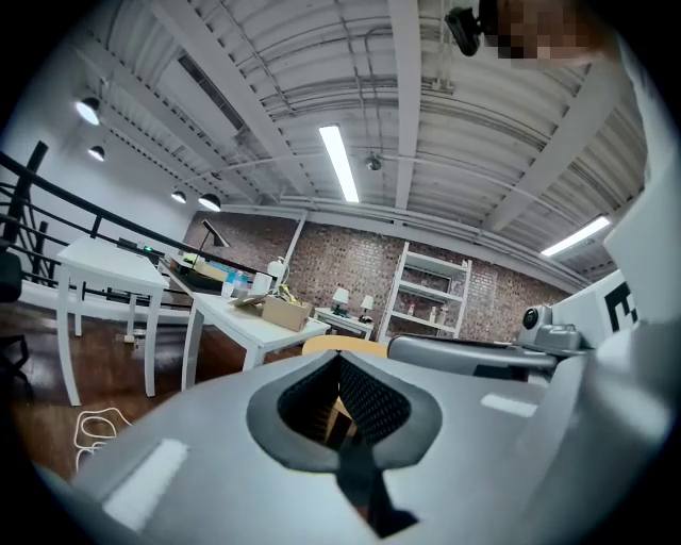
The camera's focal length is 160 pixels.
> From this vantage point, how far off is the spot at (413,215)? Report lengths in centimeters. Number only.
233.3
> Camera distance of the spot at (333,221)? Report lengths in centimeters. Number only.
325.0
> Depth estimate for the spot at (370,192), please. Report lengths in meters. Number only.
2.748
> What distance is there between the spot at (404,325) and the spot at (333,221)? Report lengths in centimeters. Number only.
238.8
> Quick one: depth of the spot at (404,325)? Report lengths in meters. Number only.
2.456
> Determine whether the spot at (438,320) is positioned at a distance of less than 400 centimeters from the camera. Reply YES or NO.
YES
